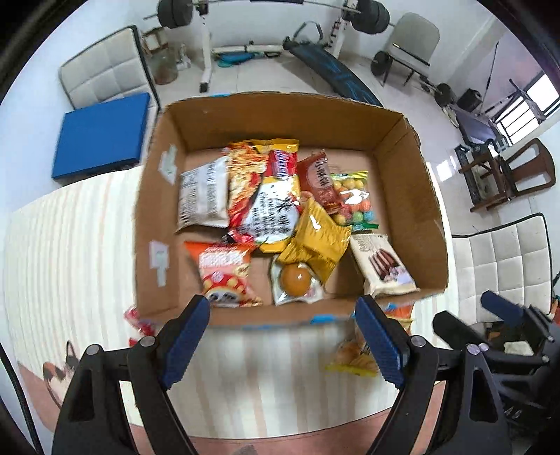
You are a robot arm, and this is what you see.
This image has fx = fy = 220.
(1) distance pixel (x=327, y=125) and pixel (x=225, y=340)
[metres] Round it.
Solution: about 0.34 metres
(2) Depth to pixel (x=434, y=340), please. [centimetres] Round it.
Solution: about 29 centimetres
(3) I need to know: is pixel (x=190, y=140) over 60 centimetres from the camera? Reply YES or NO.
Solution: NO
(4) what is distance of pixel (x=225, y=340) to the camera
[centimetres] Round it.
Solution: about 27 centimetres
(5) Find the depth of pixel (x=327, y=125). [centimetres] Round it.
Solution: about 28 centimetres
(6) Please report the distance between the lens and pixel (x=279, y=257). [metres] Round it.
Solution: about 0.27 metres
